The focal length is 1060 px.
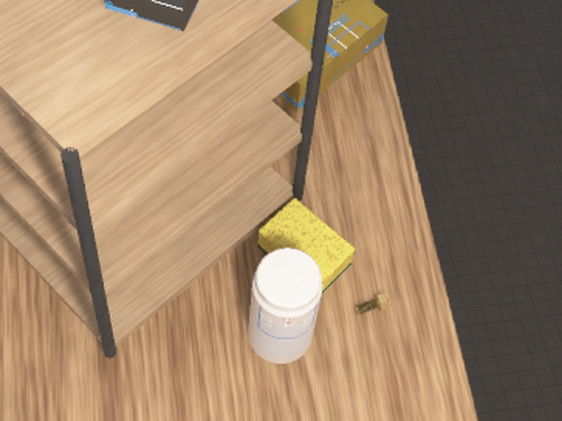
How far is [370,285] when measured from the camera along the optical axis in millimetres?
1229

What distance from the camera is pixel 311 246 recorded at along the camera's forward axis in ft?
3.95

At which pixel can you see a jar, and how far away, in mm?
[284,305], 1045 mm

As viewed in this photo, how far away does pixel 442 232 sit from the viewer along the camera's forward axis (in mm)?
1961

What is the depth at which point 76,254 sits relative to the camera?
1.07 m

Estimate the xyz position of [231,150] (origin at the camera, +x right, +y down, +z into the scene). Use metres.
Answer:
(-0.053, -0.064, 1.137)

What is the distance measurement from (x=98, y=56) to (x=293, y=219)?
0.41 m

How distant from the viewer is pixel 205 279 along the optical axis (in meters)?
1.22

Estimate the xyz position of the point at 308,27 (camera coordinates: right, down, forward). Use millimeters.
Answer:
(35, -233, 1332)

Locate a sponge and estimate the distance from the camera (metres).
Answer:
(307, 237), 1.209 metres

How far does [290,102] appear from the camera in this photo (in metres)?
1.34

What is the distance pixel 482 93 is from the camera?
2123 millimetres

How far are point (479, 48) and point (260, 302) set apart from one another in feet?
4.16

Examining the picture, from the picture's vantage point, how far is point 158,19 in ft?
2.88

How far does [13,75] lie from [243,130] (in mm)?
349
